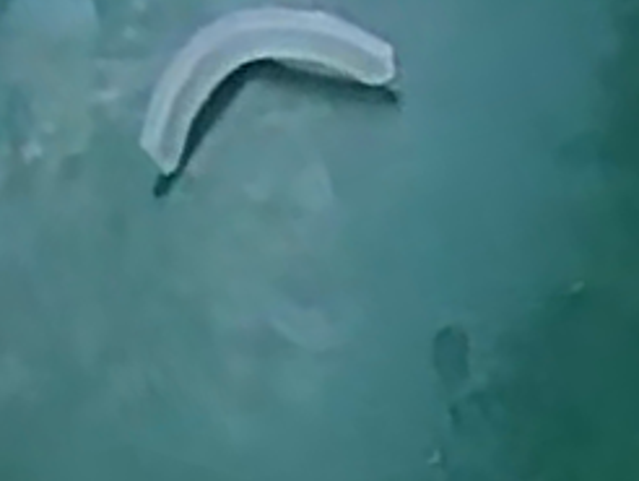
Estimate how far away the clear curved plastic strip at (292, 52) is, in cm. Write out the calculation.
Endpoints: (140, 147), (393, 46)
True size ~ 4.9 cm
Size in pixels = sqrt((393 - 140)**2 + (147 - 46)**2) = 272 px
Focal length ~ 1830 px
Depth = focal length * true size / size in pixels = 1830 * 4.9 / 272 = 33.0 cm
